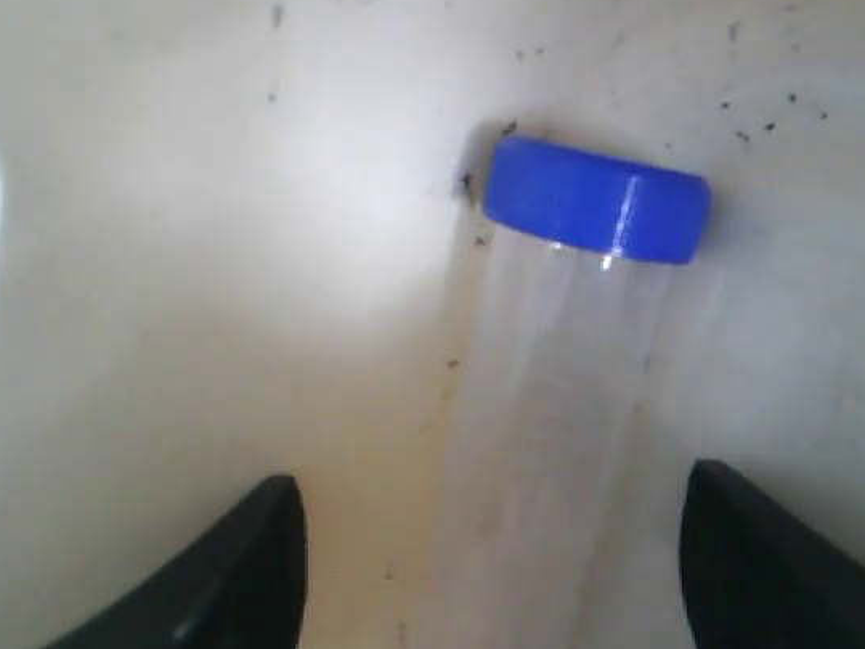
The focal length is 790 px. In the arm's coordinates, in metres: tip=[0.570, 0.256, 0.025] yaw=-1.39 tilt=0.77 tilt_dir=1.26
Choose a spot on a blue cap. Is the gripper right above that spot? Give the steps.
Blue cap: pixel (583, 200)
Where the gripper would land: (572, 512)
Gap right in the image ≈ 0.012 m
Gap up in the image ≈ 0.051 m
Image right, in the arm's axes = (cos(yaw), sin(yaw)) = (cos(-1.39), sin(-1.39)) = (0.180, -0.984)
Image up, in the arm's axes = (-sin(yaw), cos(yaw)) = (0.984, 0.180)
Move = gap right × image right + gap up × image up = 0.012 × (0.180, -0.984) + 0.051 × (0.984, 0.180) = (0.052, -0.003) m
Target = tip + move = (0.570, 0.256) + (0.052, -0.003) = (0.622, 0.253) m
Length of the move = √(0.052² + (-0.003)²) = 0.052 m
Lined up (within 0.02 m)? 0.052 ≥ 0.02, so no
